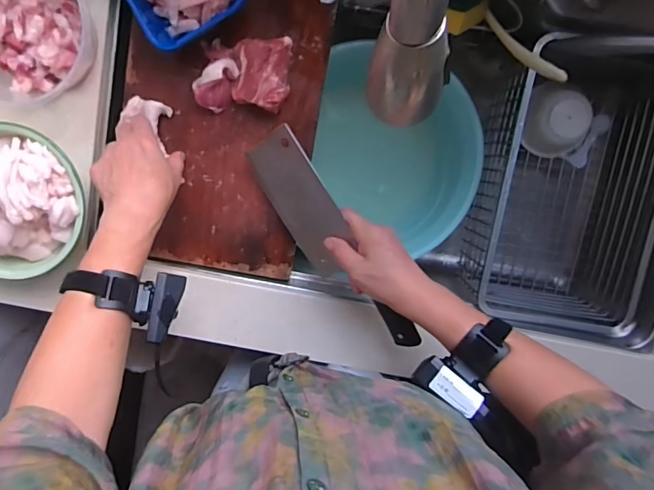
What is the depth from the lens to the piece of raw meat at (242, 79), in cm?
53.1
